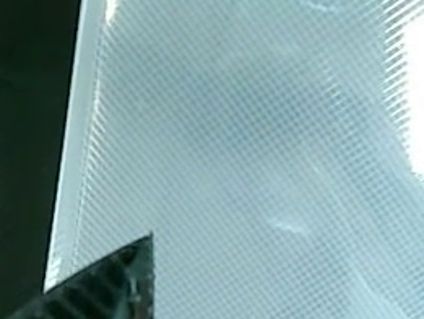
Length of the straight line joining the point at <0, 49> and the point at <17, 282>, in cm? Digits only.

7.7

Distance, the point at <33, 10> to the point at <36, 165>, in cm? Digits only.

4.9

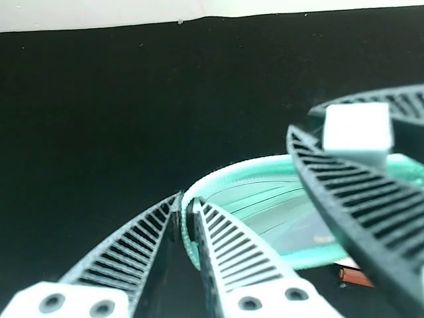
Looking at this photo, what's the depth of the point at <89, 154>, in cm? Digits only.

42.0

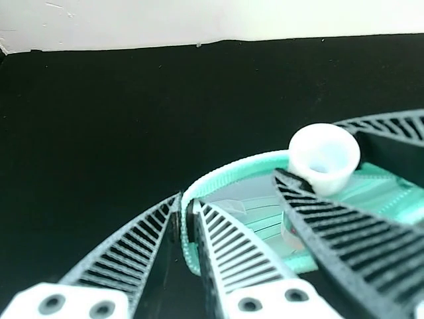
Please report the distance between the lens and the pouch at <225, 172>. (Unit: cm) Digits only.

16.4

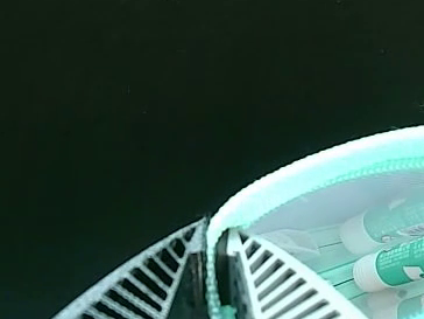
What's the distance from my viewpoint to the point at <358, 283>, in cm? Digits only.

18.1

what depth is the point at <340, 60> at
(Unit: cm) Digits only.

37.7

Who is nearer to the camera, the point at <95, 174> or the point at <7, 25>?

point at <95, 174>

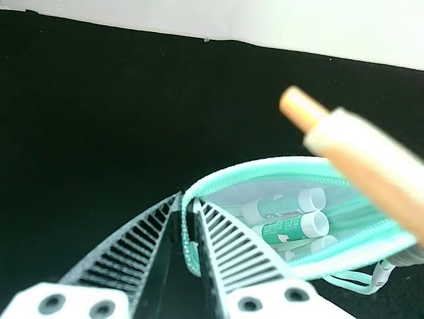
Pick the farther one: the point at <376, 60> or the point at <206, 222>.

point at <376, 60>

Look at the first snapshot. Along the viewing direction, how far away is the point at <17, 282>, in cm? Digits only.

24.7

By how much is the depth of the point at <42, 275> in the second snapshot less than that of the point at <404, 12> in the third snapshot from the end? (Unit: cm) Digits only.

5.5

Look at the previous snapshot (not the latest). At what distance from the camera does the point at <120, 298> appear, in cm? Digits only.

11.1

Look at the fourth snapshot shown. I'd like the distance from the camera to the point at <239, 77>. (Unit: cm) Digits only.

39.2

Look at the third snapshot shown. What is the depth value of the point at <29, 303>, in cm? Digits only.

7.4

